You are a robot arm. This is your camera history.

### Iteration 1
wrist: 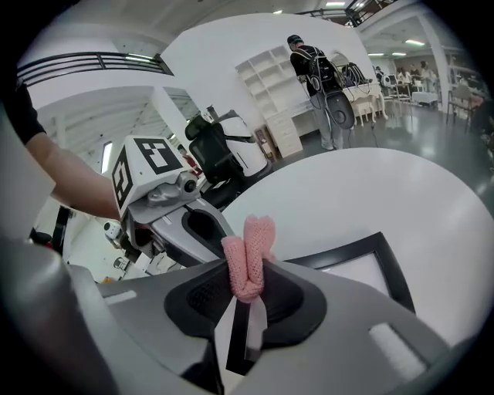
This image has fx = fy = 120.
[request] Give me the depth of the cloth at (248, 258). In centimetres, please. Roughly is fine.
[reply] 9 cm
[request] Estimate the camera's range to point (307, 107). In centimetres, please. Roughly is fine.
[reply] 146 cm
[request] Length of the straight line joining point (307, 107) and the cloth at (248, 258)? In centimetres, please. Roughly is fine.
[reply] 229 cm

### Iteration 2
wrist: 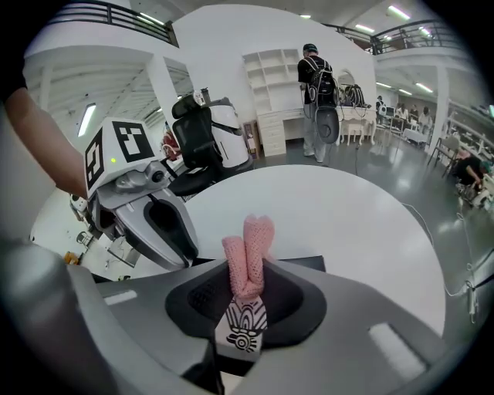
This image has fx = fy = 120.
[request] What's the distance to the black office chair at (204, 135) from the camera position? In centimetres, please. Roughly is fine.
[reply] 104 cm

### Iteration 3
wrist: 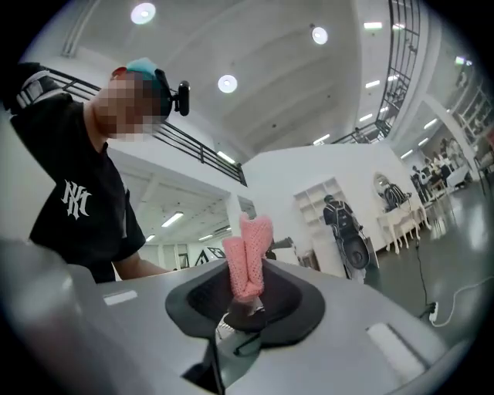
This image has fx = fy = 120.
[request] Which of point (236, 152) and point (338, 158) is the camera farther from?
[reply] Point (236, 152)
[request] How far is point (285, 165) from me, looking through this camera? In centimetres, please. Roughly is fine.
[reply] 296 cm
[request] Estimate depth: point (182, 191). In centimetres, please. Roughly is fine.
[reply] 238 cm
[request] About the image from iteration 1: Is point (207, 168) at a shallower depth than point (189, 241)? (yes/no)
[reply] No
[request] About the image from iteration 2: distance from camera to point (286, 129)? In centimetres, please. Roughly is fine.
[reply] 225 cm
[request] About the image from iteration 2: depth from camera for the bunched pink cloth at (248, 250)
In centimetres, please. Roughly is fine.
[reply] 9 cm
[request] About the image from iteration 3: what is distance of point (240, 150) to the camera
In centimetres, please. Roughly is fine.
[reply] 473 cm
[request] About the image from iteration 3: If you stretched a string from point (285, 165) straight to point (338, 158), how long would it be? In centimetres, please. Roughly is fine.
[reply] 134 cm
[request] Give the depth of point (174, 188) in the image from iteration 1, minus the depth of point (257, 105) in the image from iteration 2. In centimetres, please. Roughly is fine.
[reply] -173 cm
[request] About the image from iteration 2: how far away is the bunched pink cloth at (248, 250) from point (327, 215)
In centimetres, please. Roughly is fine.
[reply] 14 cm
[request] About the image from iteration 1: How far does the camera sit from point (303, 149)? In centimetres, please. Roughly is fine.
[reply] 186 cm
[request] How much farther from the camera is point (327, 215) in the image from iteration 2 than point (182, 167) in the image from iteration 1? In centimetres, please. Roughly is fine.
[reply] 2 cm
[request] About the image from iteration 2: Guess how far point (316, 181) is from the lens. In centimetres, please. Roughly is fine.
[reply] 22 cm
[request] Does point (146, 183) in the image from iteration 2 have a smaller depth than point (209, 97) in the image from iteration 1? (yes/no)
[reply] Yes
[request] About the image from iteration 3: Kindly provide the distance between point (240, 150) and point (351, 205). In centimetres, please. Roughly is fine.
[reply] 433 cm
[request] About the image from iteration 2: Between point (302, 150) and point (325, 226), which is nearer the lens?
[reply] Point (325, 226)
